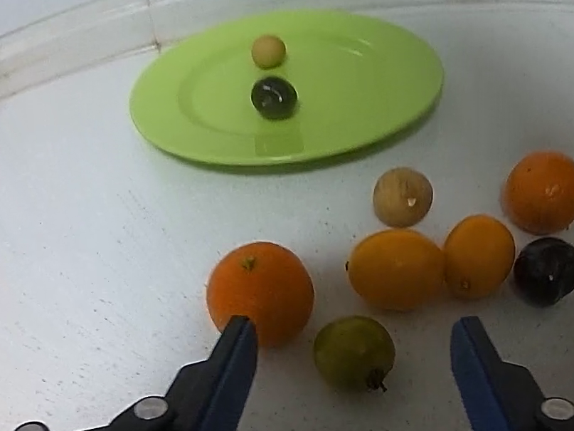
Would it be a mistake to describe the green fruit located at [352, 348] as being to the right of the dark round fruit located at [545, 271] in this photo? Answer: yes
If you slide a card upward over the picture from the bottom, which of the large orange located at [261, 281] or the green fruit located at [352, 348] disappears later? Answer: the large orange
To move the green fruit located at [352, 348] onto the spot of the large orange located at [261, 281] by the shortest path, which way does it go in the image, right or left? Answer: left
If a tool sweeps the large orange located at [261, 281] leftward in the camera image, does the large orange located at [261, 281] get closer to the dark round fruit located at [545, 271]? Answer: no
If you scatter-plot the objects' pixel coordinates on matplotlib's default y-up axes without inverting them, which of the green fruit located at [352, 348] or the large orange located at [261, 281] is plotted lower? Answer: the large orange
